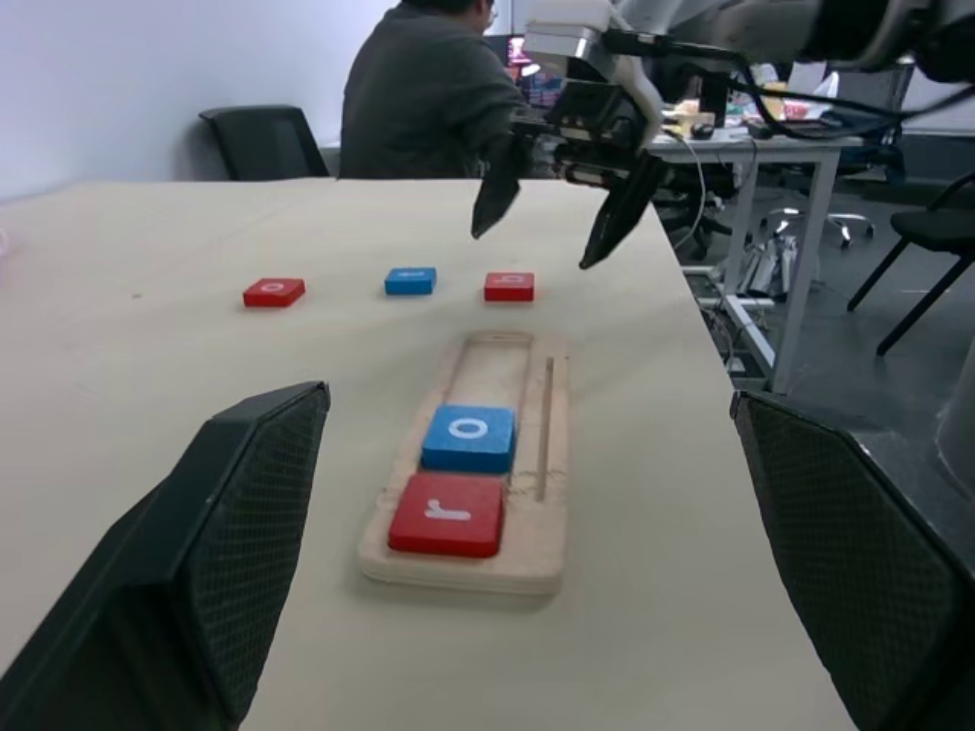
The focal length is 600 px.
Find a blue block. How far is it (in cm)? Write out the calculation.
Position in the image: (468, 437)
Edges: (426, 437), (516, 441)
Size in the image = sqrt((516 - 426)**2 + (441 - 437)**2) = 90 px
True size ~ 3.3 cm
Distance from the camera = focal length * true size / size in the image = 600 * 3.3 / 90 = 22.0 cm
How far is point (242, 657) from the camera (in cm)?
6.8
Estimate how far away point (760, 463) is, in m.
0.09
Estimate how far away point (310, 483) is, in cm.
9.3
